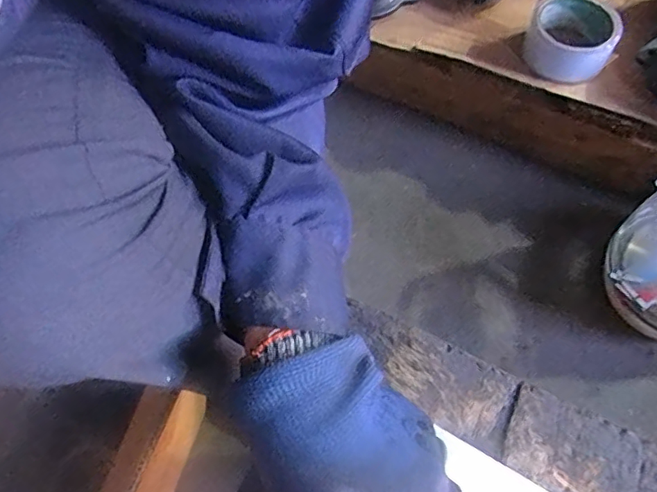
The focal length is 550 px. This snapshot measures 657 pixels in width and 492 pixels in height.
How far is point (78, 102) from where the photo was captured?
0.686ft

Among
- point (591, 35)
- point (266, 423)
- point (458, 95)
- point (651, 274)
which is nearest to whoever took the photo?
point (266, 423)

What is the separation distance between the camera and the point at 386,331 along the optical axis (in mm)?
350

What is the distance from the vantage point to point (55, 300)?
0.18 m

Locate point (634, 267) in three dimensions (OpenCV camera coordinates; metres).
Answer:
(0.317, 0.023, 0.562)

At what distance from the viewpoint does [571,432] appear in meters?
0.32

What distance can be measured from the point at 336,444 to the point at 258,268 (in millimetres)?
85

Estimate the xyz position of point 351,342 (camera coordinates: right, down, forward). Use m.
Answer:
(0.011, 0.047, 0.263)

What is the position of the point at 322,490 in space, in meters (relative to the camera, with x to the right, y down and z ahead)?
(-0.002, 0.101, 0.223)

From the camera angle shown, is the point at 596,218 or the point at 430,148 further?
the point at 430,148

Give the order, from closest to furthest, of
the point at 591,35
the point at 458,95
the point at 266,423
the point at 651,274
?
the point at 266,423
the point at 651,274
the point at 591,35
the point at 458,95

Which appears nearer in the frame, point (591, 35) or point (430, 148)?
point (591, 35)

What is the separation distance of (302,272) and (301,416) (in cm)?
6.5

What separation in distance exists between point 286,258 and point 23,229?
0.373ft

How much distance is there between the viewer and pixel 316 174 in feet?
0.86

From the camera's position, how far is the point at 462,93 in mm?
688

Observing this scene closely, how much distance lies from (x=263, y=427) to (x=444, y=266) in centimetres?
46.0

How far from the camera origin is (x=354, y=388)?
9.97 inches

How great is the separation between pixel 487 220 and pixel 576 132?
0.14 metres

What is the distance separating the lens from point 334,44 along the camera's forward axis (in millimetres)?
260

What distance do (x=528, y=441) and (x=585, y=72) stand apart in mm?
456

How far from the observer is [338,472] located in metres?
0.23

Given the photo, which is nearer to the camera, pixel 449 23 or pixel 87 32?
pixel 87 32
